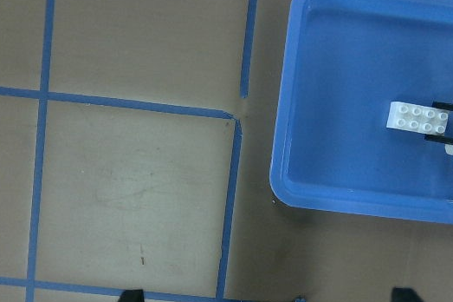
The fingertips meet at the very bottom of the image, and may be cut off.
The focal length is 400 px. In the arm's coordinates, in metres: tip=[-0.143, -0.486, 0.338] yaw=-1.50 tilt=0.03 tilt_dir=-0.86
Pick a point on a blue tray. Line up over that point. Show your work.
Blue tray: at (370, 46)
Where the gripper would land: (242, 169)
Error right in the picture: about 0.159 m
Error up in the picture: about 0.151 m
Picture right, in the arm's axes = (cos(yaw), sin(yaw)) = (cos(-1.50), sin(-1.50)) = (0.071, -0.997)
Picture up, in the arm's axes = (-sin(yaw), cos(yaw)) = (0.997, 0.071)
Move = error right * picture right + error up * picture up = 0.159 * (0.071, -0.997) + 0.151 * (0.997, 0.071) = (0.162, -0.148) m
New position = tip + move = (-0.143, -0.486) + (0.162, -0.148) = (0.019, -0.634) m
Distance to move = sqrt(0.162^2 + (-0.148)^2) = 0.219 m
Lined up before moving (within 0.02 m)? 0.219 >= 0.02, so no
